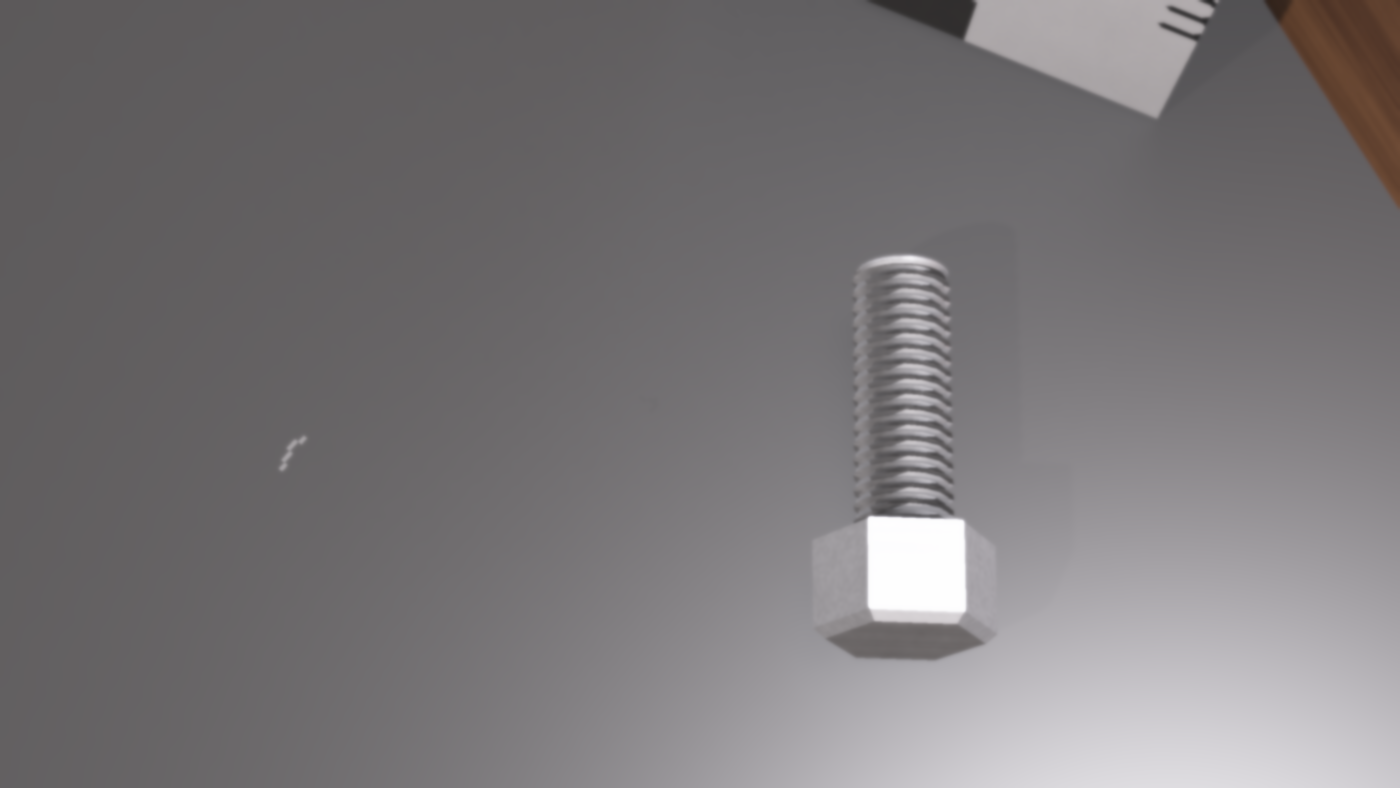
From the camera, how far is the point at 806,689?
443 millimetres

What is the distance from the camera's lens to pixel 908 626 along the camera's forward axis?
16.77 inches

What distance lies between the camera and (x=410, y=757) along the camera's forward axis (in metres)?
0.435

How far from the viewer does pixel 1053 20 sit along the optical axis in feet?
1.531

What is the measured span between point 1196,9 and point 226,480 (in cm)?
17.2

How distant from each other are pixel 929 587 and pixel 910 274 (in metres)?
0.053

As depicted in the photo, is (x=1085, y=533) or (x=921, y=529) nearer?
(x=921, y=529)

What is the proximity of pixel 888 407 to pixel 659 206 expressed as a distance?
57mm

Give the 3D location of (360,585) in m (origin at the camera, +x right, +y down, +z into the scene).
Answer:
(-0.054, 0.030, 0.443)

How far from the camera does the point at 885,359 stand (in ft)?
1.459

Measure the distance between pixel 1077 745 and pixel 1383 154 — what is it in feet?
0.382

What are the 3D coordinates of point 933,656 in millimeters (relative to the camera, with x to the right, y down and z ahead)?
(37, 41, 442)

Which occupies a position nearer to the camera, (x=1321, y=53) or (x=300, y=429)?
(x=300, y=429)

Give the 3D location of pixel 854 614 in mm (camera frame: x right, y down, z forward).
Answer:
(23, 33, 425)

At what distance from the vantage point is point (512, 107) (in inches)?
18.66

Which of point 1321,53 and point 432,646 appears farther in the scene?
point 1321,53

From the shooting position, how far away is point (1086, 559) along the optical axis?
1.489 feet

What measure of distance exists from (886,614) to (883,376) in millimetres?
41

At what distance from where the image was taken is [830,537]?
43.5cm

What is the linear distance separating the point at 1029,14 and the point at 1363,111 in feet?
0.198

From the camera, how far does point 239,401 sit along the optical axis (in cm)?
45.2
